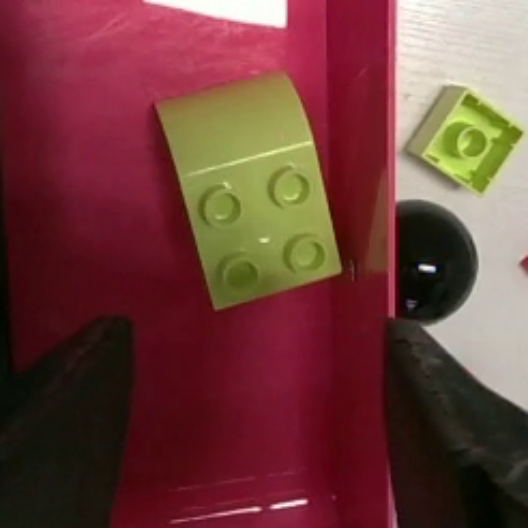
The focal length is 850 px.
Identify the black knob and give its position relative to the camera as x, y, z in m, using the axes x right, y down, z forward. (0.035, 0.003, 0.193)
